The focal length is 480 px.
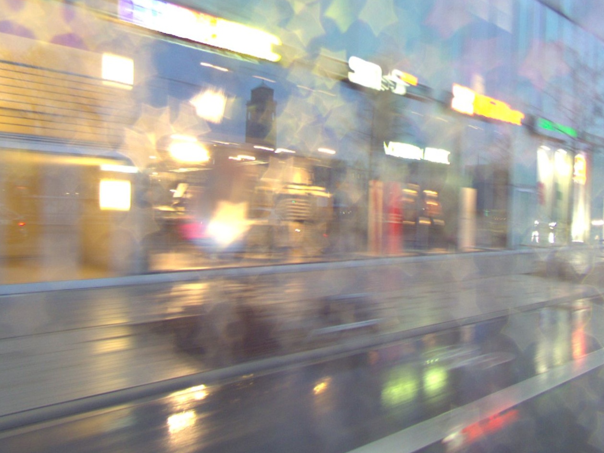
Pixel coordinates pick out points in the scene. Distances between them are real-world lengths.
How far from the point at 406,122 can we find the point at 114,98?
41.1ft

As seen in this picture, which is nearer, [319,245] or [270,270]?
[270,270]

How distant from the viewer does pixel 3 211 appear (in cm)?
734

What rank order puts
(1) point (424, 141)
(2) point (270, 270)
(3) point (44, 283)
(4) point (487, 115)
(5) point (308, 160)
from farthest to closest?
(5) point (308, 160) → (4) point (487, 115) → (1) point (424, 141) → (2) point (270, 270) → (3) point (44, 283)

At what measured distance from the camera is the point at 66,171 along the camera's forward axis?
25.8 feet

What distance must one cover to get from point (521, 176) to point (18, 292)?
52.1 ft

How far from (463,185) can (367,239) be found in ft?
14.7

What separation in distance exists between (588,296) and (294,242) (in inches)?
402

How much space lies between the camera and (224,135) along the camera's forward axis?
31.3 ft

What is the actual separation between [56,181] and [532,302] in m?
8.32

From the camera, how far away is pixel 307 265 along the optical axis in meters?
11.0

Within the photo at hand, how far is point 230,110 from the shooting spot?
9582 mm

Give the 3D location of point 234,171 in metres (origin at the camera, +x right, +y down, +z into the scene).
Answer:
(-1.39, -1.10, 9.84)

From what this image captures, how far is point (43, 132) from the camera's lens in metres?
7.60

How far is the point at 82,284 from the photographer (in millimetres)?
8093

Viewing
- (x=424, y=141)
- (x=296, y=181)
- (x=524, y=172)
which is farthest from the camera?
(x=296, y=181)

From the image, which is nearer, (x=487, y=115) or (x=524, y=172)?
(x=487, y=115)

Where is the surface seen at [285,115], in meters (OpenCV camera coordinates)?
(-0.36, -2.37, 10.52)

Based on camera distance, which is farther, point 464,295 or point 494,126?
point 494,126

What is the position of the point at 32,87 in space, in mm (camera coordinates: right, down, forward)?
(-4196, -2090, 7403)

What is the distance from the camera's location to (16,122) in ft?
24.2

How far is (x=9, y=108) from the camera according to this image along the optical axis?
7.26 meters

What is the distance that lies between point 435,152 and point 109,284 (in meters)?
11.2
